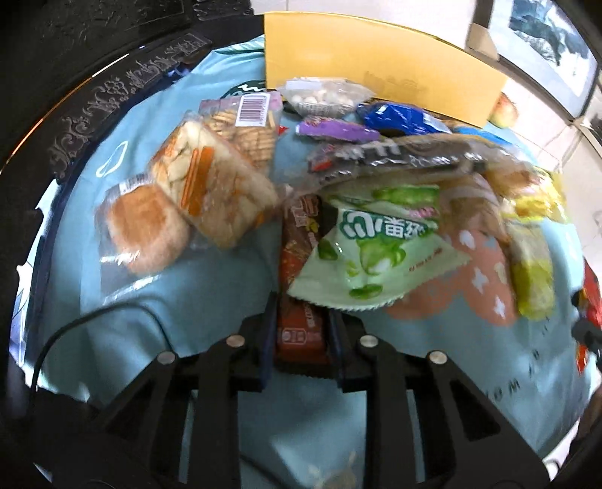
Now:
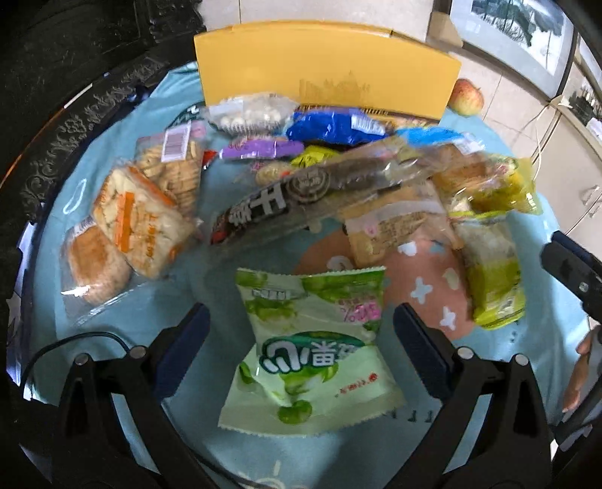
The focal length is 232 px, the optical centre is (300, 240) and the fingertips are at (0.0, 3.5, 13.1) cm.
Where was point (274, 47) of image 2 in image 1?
[346, 37]
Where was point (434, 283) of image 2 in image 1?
[488, 275]
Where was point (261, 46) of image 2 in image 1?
[334, 33]
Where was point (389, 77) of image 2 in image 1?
[445, 82]
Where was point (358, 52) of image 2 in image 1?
[422, 55]
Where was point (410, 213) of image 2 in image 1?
[476, 197]
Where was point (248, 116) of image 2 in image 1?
[321, 97]
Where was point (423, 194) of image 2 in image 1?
[486, 190]
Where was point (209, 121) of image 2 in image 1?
[281, 95]
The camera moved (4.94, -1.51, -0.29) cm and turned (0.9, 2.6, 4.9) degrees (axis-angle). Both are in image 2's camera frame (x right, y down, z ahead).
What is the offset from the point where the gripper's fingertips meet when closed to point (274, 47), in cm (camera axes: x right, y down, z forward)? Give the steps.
In image 1: (346, 37)
Lens distortion: too large to triangulate
Estimated depth ≈ 18.0 cm
Right of the camera ≈ -2.7 cm
Down from the camera ≈ -20.2 cm
From the fingertips = (right, down, depth) − fingertips = (-2.7, -20.2, 18.0) − (0.0, 3.5, 13.1) = (-2.7, -23.7, 4.9) cm
Between the fingers? no
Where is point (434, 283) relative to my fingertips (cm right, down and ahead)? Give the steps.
In image 1: (488, 275)
Lens distortion: too large to triangulate
Estimated depth ≈ 15.1 cm
Right of the camera ≈ 10.1 cm
Down from the camera ≈ 3.3 cm
From the fingertips = (right, down, depth) − fingertips = (10.1, 3.3, 15.1) − (0.0, 3.5, 13.1) = (10.1, -0.2, 2.0) cm
Between the fingers? no
